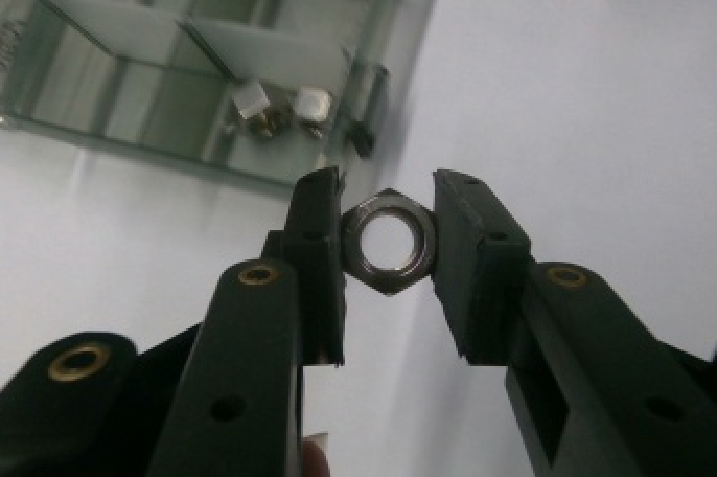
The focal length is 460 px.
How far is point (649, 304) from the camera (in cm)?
15.6
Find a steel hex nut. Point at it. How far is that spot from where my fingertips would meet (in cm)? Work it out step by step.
Where the fingertips would meet: at (381, 231), depth ≈ 10.8 cm
Steel hex nut: at (387, 203), depth ≈ 10.1 cm
Ahead = object depth - fingertip depth = 10.1 - 10.8 = -0.7 cm
Right of the fingertips ≈ 0.1 cm
Down from the fingertips ≈ -0.6 cm
Total distance = √(ahead² + right² + down²) = √((-0.7)² + 0.1² + (-0.6)²) = 0.9 cm
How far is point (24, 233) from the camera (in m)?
0.21
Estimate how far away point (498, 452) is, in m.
0.16
